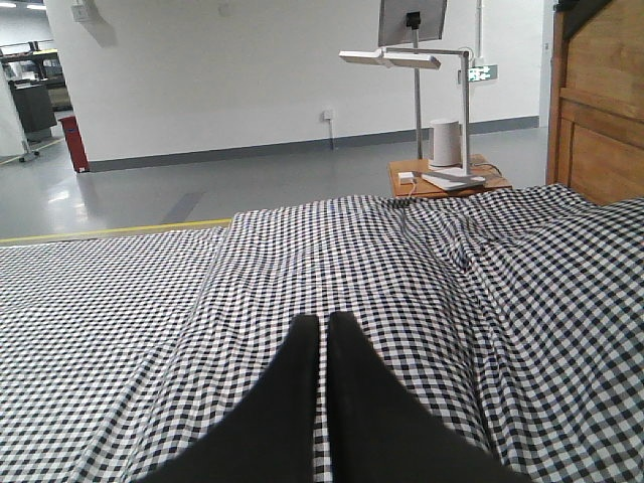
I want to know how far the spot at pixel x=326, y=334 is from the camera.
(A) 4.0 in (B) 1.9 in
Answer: (A) 4.0 in
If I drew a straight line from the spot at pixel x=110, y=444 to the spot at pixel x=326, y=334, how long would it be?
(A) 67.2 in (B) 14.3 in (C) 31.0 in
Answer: (C) 31.0 in
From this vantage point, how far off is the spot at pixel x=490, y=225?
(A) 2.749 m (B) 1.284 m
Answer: (B) 1.284 m
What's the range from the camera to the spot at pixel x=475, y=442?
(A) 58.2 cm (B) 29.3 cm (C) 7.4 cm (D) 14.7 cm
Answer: (A) 58.2 cm
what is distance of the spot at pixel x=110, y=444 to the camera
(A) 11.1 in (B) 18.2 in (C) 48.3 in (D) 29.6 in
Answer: (D) 29.6 in
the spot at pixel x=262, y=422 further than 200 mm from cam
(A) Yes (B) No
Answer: (B) No
